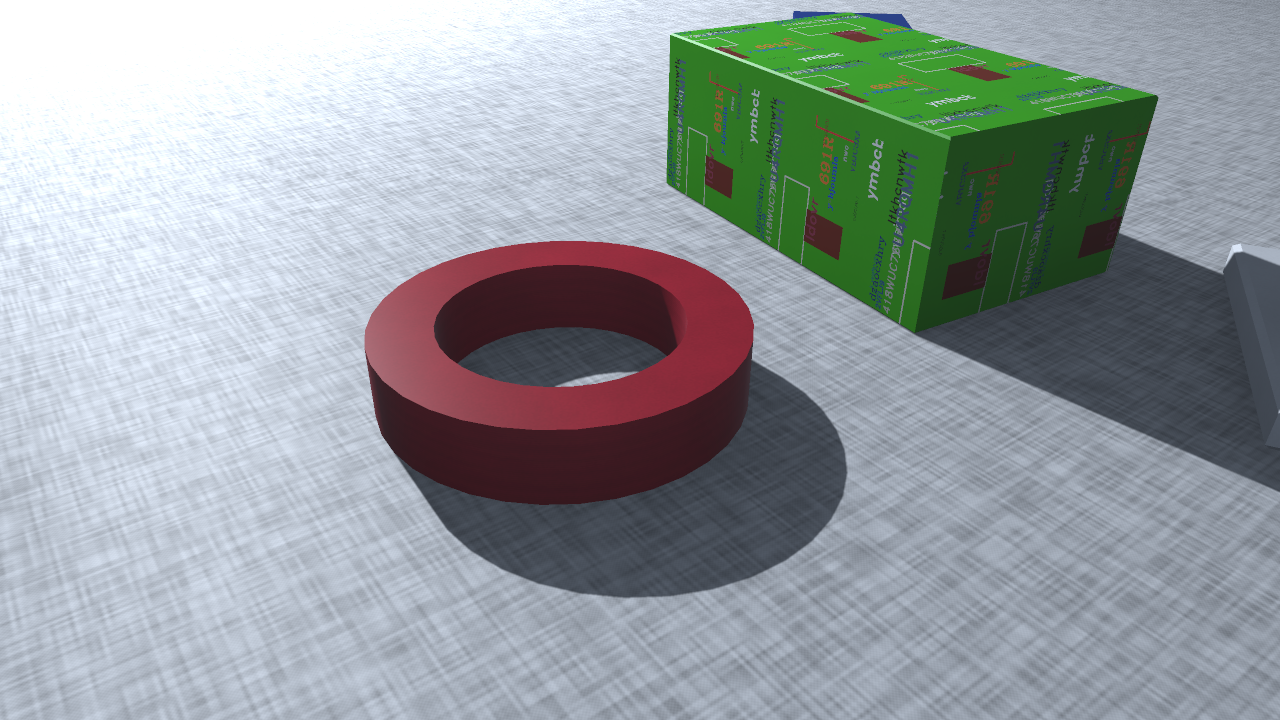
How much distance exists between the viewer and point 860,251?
340 millimetres

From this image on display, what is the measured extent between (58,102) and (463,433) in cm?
46.7

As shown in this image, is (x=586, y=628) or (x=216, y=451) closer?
(x=586, y=628)

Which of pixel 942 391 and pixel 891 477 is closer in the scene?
pixel 891 477

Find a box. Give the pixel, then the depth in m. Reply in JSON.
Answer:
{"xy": [904, 159], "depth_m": 0.310}

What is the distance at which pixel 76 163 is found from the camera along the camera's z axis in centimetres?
46.6

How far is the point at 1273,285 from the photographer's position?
32.9cm

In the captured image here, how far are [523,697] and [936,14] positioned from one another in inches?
30.14

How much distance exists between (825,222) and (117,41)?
1.946 ft

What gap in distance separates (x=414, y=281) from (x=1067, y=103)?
230mm

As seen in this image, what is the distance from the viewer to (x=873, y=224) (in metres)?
0.331

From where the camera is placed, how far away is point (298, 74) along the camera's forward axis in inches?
24.23

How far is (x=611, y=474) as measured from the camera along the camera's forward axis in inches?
9.63

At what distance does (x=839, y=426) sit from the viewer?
279 millimetres

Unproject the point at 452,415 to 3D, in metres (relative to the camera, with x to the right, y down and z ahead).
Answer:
(-0.048, 0.014, 0.239)

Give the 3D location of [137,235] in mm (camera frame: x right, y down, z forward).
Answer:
(-210, -52, 392)

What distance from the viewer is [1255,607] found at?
218mm

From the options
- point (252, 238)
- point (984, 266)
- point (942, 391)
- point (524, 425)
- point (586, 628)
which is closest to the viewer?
point (586, 628)
